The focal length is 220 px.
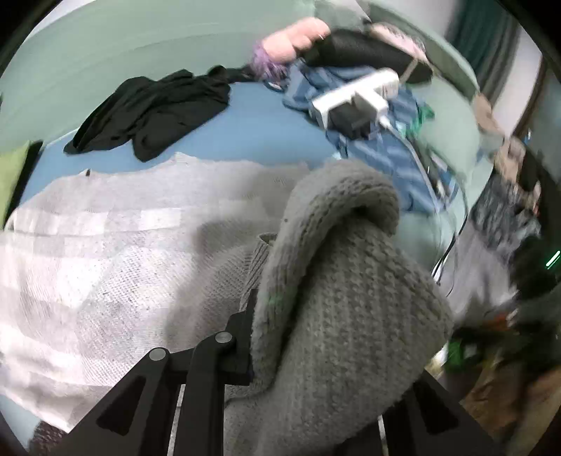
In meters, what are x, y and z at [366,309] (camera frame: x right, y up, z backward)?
(0.022, -0.017, -0.050)

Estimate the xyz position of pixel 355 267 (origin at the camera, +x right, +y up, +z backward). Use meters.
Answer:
(0.020, -0.007, -0.054)

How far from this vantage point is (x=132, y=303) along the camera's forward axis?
153 mm

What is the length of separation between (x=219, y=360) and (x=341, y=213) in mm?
63

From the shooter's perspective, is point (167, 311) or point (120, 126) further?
point (120, 126)

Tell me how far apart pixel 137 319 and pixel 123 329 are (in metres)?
0.021

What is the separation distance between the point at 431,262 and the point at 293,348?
299 mm

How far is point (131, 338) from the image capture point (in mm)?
143

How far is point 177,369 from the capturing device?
0.205 feet

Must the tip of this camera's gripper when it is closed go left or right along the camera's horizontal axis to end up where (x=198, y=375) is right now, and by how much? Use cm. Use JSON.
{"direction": "left", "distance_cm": 2.5}

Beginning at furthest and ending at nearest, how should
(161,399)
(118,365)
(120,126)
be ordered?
(120,126) → (118,365) → (161,399)

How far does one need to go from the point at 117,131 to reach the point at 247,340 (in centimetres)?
41.5

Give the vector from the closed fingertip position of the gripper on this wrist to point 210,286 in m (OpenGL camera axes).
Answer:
(-0.056, -0.003, -0.039)

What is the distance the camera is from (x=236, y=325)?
87mm

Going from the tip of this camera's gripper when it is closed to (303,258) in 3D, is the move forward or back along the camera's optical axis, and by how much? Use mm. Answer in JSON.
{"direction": "back", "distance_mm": 72}

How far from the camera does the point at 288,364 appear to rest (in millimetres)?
61

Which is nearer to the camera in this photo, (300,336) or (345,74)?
(300,336)

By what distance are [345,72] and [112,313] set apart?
51.4 centimetres

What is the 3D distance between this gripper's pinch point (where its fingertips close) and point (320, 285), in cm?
7.6

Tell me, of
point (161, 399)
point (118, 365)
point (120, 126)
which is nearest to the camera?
point (161, 399)

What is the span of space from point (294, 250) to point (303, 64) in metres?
0.474

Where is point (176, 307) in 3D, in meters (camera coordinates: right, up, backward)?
(-0.085, -0.055, -0.160)

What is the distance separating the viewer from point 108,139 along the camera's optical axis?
26.6 cm

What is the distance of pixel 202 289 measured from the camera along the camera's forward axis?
0.168 m

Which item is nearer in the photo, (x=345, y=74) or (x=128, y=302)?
(x=128, y=302)

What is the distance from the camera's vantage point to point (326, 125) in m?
0.303

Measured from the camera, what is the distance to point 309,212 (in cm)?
5.6
